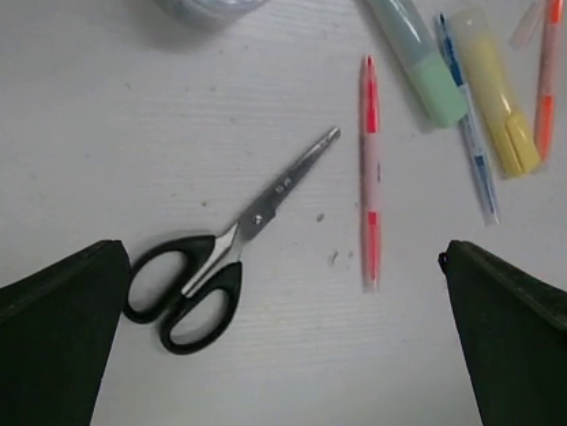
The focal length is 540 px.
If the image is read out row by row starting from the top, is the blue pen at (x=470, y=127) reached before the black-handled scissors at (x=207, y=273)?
yes
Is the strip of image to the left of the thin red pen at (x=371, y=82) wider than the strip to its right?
yes
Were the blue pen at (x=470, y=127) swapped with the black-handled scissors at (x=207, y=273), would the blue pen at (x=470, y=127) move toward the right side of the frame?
no
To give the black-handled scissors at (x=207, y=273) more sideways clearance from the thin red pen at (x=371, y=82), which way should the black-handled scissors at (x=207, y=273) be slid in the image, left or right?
left
